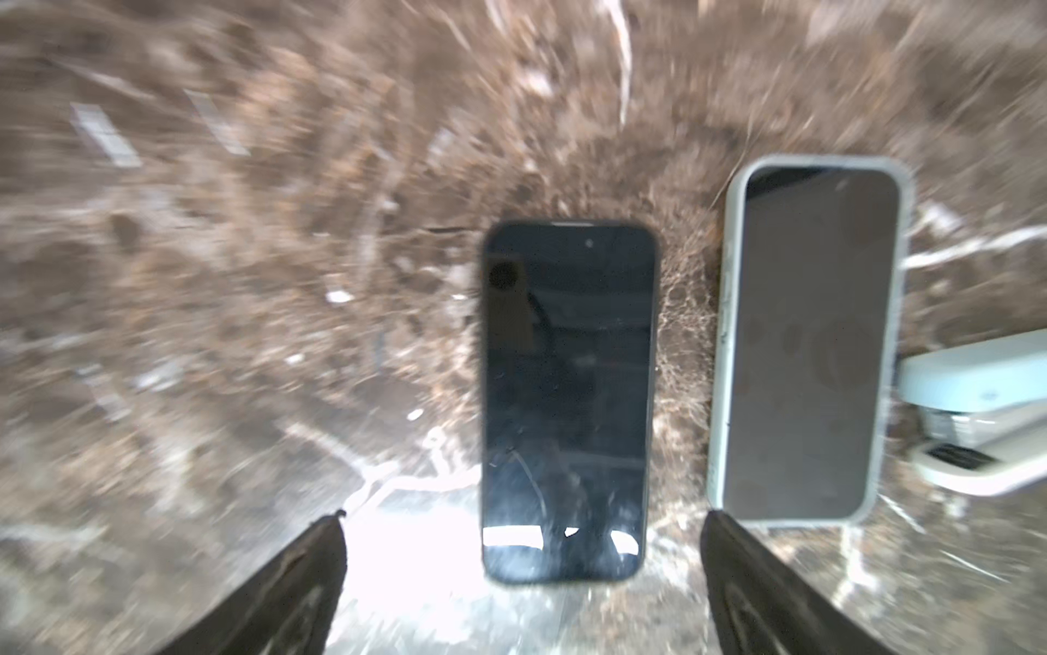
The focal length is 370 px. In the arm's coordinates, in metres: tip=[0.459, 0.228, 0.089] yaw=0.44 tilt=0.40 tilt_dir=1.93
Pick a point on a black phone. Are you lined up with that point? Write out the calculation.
Black phone: pixel (566, 397)
Where the gripper would land: (514, 438)
Gap right in the image ≈ 0.021 m
Gap up in the image ≈ 0.017 m
Image right, in the arm's axes = (cos(yaw), sin(yaw)) = (cos(0.44), sin(0.44)) = (0.905, 0.426)
Image up, in the arm's axes = (-sin(yaw), cos(yaw)) = (-0.426, 0.905)
Move = gap right × image right + gap up × image up = 0.021 × (0.905, 0.426) + 0.017 × (-0.426, 0.905) = (0.012, 0.024) m
New position = tip + move = (0.459, 0.228) + (0.012, 0.024) = (0.471, 0.252) m
Distance to move = √(0.012² + 0.024²) = 0.027 m
Lined up (within 0.02 m)? 0.027 ≥ 0.02, so no
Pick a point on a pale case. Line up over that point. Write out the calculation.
Pale case: pixel (810, 340)
Where the gripper would land: (514, 438)
Gap right in the image ≈ 0.128 m
Gap up in the image ≈ 0.039 m
Image right, in the arm's axes = (cos(yaw), sin(yaw)) = (cos(0.44), sin(0.44)) = (0.905, 0.426)
Image up, in the arm's axes = (-sin(yaw), cos(yaw)) = (-0.426, 0.905)
Move = gap right × image right + gap up × image up = 0.128 × (0.905, 0.426) + 0.039 × (-0.426, 0.905) = (0.099, 0.090) m
New position = tip + move = (0.459, 0.228) + (0.099, 0.090) = (0.558, 0.318) m
Distance to move = √(0.099² + 0.090²) = 0.134 m
Already lined up (within 0.02 m)? 0.134 ≥ 0.02, so no
